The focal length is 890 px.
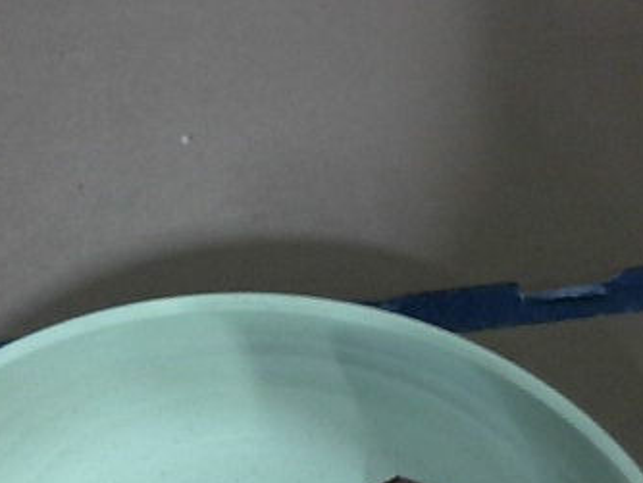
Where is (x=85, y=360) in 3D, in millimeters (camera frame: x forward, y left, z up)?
(178, 46, -24)

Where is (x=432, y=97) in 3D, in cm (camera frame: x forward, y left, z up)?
(18.1, -2.2, 2.9)

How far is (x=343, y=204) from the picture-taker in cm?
18.7

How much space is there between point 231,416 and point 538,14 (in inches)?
4.10

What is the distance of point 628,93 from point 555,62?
1.6 cm

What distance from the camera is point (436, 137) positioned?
0.183 metres

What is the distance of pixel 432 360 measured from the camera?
17.4 centimetres

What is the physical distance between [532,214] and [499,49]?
0.113 feet

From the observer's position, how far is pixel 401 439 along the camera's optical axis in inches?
7.47

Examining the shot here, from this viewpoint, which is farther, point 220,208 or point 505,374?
point 220,208

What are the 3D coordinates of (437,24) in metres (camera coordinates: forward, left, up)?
(0.178, -0.023, 0.043)

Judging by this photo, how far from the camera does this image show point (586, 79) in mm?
179

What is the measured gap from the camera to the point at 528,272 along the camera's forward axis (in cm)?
18.8

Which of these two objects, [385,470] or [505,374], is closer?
[505,374]

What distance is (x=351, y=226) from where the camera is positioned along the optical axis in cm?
18.8

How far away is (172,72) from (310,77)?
2.8cm

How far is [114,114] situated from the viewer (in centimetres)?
18.5

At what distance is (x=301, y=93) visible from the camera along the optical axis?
18.2 cm

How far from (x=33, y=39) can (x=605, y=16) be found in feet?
0.370

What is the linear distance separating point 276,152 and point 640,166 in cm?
7.5
